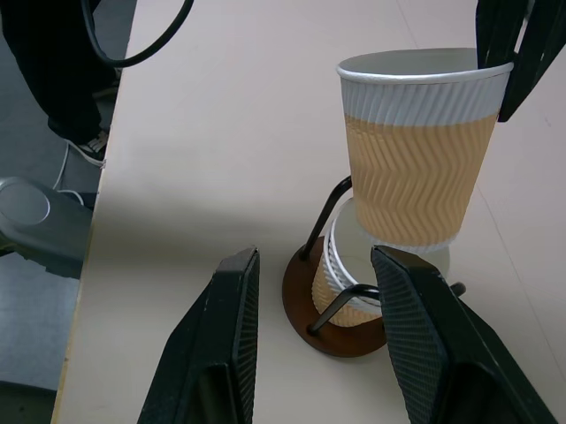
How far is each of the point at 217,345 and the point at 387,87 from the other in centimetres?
11.4

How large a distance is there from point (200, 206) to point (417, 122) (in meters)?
0.237

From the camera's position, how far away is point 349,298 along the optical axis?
0.643ft

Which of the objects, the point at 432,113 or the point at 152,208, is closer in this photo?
the point at 432,113

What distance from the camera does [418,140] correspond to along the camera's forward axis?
14.2cm

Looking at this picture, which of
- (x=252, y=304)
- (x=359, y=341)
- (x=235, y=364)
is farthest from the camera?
(x=359, y=341)

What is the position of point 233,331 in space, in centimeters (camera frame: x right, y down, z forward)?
(-0.8, 2.2, 6.4)

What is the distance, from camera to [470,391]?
61 millimetres

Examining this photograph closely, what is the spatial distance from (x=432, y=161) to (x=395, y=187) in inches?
0.79

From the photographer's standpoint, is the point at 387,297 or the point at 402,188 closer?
the point at 387,297

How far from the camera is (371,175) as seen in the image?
6.44 inches

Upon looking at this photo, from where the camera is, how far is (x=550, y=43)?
12.1 cm

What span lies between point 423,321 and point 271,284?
0.798 ft

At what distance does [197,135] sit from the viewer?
37.2 cm

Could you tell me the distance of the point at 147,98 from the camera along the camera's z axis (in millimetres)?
387

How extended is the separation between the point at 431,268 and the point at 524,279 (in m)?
0.339

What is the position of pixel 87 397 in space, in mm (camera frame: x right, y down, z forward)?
(-138, 134, 249)

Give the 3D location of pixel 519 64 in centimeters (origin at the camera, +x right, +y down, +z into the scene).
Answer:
(8.9, -5.4, 12.7)

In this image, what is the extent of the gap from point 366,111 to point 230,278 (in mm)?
102

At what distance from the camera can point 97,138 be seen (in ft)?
3.743

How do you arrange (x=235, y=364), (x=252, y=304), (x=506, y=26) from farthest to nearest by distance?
(x=506, y=26)
(x=252, y=304)
(x=235, y=364)

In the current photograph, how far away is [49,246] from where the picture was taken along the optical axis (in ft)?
1.264

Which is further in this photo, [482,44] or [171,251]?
[171,251]
